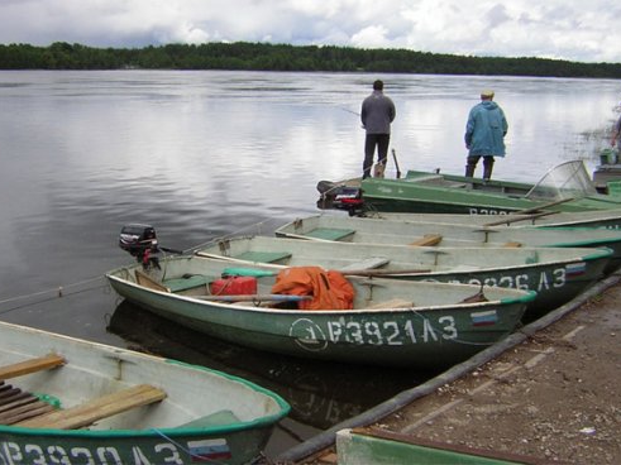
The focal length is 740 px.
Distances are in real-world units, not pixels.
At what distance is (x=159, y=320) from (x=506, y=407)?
5558 mm

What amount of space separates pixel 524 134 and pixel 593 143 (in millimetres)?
5302

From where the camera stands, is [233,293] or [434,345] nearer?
[434,345]

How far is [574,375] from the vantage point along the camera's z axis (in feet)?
19.4

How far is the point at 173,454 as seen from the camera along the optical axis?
465cm

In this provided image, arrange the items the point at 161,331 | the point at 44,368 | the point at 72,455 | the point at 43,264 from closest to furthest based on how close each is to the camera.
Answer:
the point at 72,455
the point at 44,368
the point at 161,331
the point at 43,264

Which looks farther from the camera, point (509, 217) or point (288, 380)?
point (509, 217)

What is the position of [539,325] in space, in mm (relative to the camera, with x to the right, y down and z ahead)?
(2193, 890, 7017)

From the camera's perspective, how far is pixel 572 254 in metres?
8.40

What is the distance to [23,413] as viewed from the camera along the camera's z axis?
19.7 ft

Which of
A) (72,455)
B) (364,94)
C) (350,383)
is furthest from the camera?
(364,94)

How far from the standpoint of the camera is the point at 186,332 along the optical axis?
9.20 metres

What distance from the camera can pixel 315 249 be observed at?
33.0ft

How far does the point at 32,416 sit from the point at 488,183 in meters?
10.2

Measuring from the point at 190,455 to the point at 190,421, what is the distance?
2.49 feet

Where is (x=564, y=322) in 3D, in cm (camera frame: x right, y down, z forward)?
(251, 89, 722)

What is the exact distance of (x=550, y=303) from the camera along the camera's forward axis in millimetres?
8384

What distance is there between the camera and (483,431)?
4986 mm

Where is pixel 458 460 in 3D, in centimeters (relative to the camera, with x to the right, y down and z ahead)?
(71, 109, 351)

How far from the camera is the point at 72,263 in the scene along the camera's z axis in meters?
12.6

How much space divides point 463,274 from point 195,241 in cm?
695

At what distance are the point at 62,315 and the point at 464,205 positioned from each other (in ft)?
22.5

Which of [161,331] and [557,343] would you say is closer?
[557,343]
